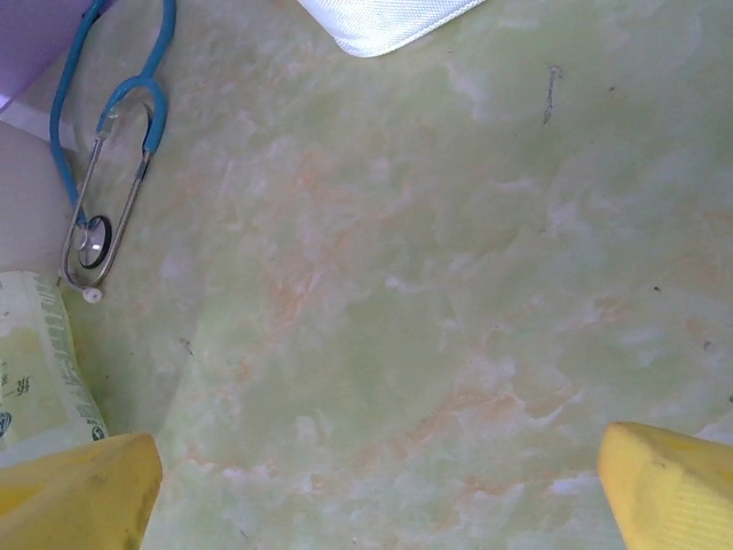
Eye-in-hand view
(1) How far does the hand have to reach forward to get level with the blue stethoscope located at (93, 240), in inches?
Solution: 11.0 in along the approach axis.
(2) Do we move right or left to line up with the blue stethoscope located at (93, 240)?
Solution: Left for the blue stethoscope located at (93, 240).
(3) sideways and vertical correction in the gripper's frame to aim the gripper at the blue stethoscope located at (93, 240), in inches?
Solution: It's 9.2 in left and 2.2 in down.
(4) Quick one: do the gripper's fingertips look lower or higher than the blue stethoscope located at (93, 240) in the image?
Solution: In the image, the gripper's fingertips appear lower than the blue stethoscope located at (93, 240).
